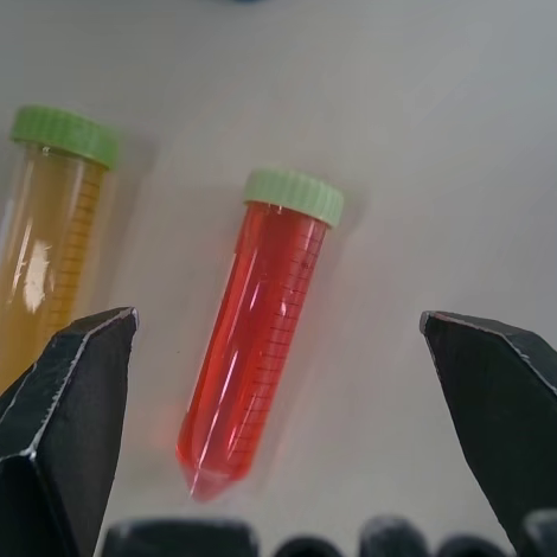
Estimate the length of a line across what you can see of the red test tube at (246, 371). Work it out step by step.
True size ≈ 12.3 cm
Endpoints: (213, 498), (300, 173)
Size in pixels = √((300 − 213)² + (498 − 173)²) = 336 px
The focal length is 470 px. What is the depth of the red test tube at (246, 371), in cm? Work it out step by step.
Depth = focal length × true size ÷ size in pixels = 470 × 12.3 ÷ 336 = 17.2 cm
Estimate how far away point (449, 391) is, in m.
0.092
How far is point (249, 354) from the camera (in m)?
0.162
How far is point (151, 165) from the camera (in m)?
0.187
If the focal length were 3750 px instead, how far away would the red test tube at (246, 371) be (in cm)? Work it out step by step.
Depth = focal length × true size ÷ size in pixels = 3750 × 12.3 ÷ 336 = 137.3 cm
